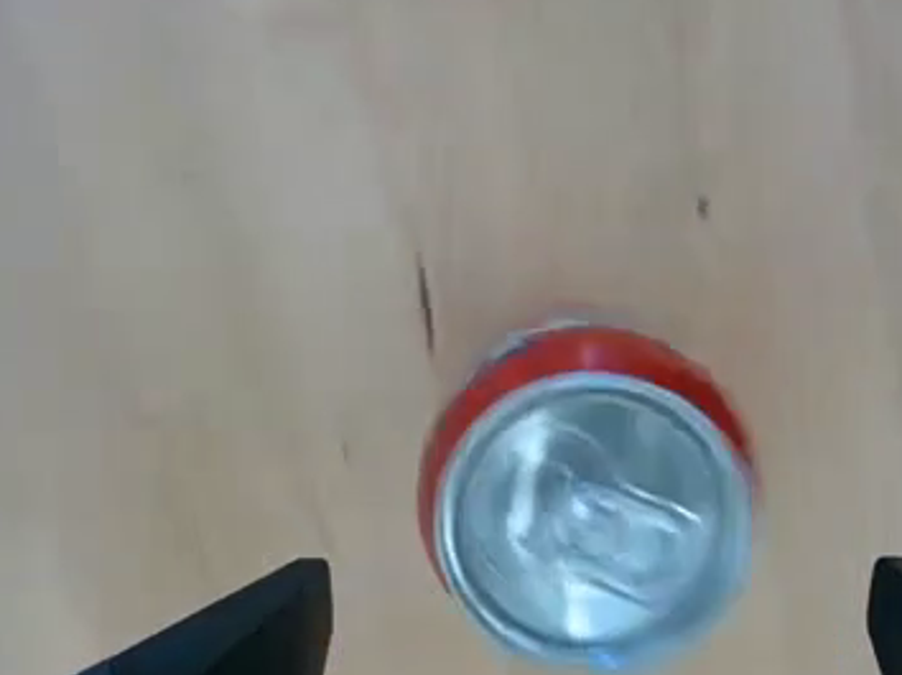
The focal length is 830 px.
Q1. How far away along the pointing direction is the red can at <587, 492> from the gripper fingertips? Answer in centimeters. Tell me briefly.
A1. 3.2 cm.

